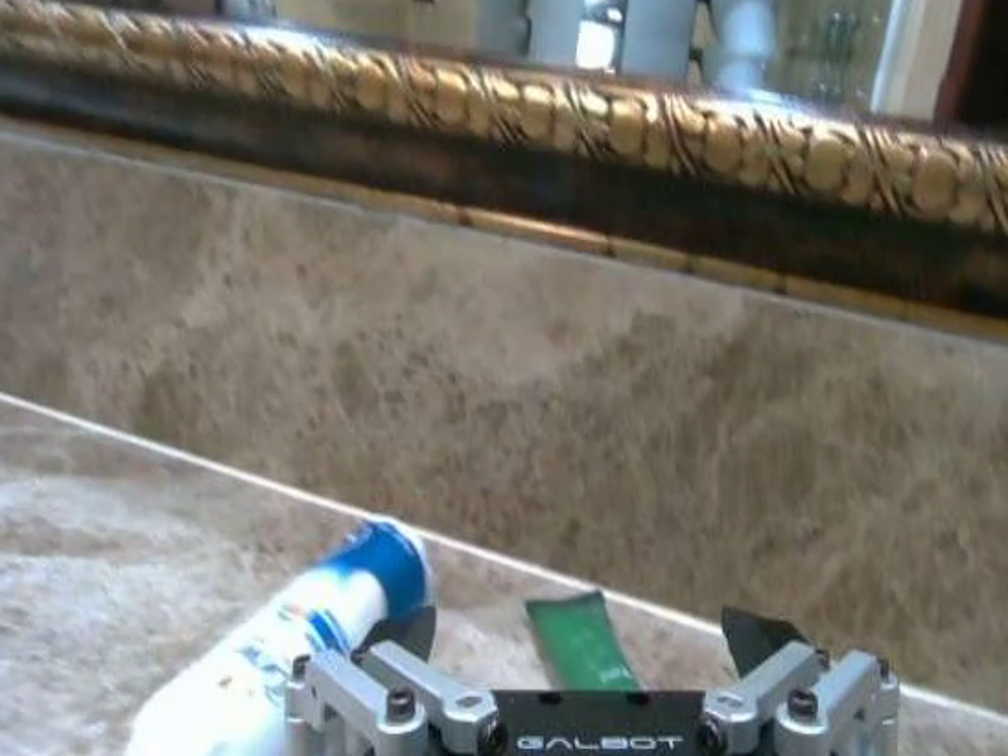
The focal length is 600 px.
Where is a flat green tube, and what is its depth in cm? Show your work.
Position in the image: (572, 638)
Edges: (545, 660), (615, 632)
Size in the image = sqrt((615 - 545)^2 + (660 - 632)^2) = 75 px
True size ≈ 3.1 cm
Depth = focal length * true size / size in the image = 600 * 3.1 / 75 = 24.8 cm
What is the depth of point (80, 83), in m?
0.31
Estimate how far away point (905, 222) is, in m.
0.23
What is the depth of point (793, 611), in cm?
28.2
